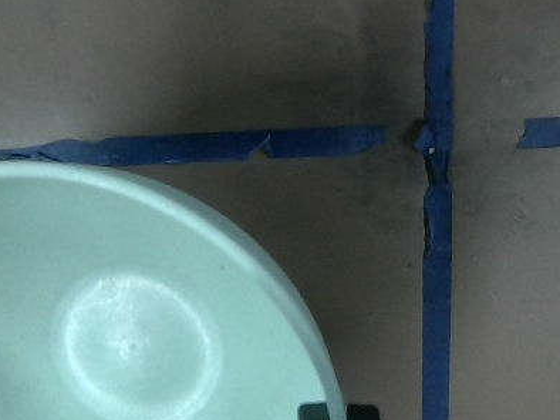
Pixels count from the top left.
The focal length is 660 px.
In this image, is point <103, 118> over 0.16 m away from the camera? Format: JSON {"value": true}
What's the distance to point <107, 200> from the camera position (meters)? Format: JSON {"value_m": 0.172}
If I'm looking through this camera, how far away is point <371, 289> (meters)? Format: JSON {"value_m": 0.235}
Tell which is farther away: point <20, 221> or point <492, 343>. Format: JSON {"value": "point <492, 343>"}
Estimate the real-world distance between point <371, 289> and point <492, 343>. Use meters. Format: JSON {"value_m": 0.049}
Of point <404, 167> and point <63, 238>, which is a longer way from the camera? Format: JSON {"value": "point <404, 167>"}
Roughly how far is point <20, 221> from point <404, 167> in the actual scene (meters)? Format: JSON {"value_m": 0.123}
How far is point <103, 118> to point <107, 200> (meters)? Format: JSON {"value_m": 0.060}
